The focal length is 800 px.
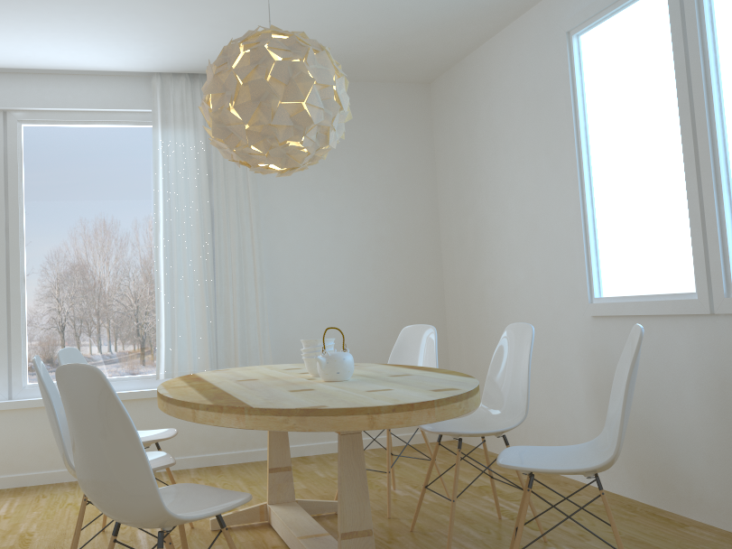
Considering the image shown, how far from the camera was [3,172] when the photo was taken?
17.1 feet

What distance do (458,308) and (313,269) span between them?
3.57 ft

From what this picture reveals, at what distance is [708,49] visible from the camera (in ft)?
10.9

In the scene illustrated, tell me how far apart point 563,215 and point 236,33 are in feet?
7.26

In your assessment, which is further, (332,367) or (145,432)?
(145,432)

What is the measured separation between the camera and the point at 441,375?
3.16 metres

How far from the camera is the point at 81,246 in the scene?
5359 millimetres

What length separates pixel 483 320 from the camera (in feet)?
17.9

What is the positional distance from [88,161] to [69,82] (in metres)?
0.54

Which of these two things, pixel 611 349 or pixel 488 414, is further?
pixel 611 349

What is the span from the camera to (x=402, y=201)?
600 cm

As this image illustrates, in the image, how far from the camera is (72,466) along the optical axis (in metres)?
2.77

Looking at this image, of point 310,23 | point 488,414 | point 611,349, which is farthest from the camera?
point 310,23

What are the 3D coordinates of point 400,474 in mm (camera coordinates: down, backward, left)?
(1200, -4877, -205)

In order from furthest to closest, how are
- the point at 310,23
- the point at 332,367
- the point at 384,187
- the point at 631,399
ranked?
the point at 384,187
the point at 310,23
the point at 332,367
the point at 631,399

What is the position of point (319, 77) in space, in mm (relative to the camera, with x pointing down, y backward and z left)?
(-790, -3163, 188)

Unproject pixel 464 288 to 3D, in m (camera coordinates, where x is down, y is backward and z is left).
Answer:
(0.10, -5.73, -0.70)

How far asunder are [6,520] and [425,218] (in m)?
3.44

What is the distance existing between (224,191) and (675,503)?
3.39 meters

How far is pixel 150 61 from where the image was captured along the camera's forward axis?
516 centimetres

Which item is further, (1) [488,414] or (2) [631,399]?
(1) [488,414]

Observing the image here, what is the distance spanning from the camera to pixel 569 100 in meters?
4.26

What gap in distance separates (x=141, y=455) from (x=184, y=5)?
295cm
